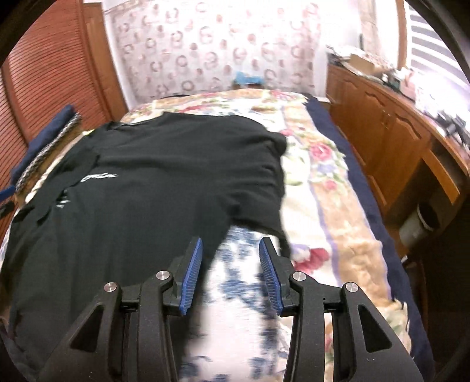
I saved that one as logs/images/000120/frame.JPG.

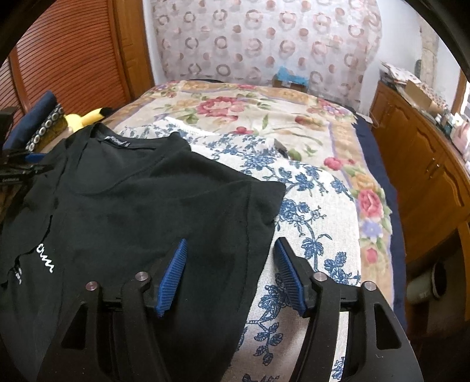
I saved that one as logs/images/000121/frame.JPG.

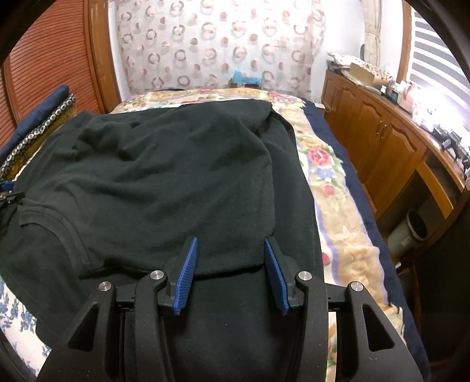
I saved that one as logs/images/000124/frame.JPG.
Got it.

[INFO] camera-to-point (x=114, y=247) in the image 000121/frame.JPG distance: 112 millimeters
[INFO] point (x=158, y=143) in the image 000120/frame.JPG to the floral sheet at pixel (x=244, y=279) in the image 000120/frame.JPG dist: 229 millimeters
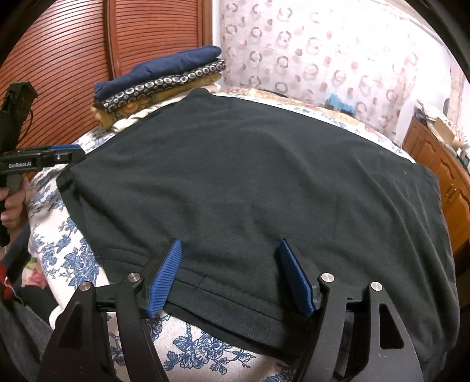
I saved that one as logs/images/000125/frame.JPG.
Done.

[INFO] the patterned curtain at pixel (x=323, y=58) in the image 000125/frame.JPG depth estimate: 1302 millimeters
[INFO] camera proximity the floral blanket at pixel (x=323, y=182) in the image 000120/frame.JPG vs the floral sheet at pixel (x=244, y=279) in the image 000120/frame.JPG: the floral sheet
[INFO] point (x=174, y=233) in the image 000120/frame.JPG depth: 154 millimeters
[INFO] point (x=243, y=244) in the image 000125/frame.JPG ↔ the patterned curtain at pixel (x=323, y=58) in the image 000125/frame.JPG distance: 2099 millimeters
